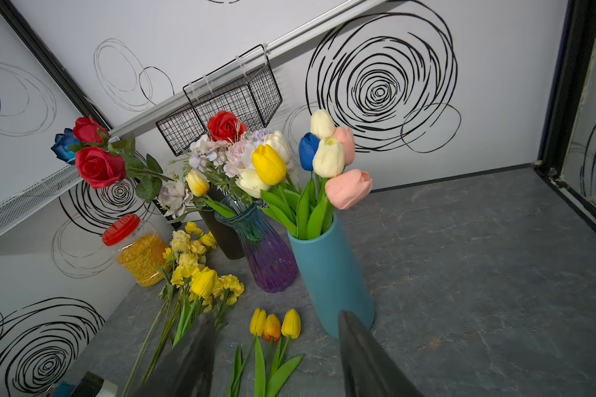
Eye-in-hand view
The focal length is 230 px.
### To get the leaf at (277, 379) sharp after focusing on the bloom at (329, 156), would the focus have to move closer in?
No

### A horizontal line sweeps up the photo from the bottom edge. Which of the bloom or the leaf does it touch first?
The leaf

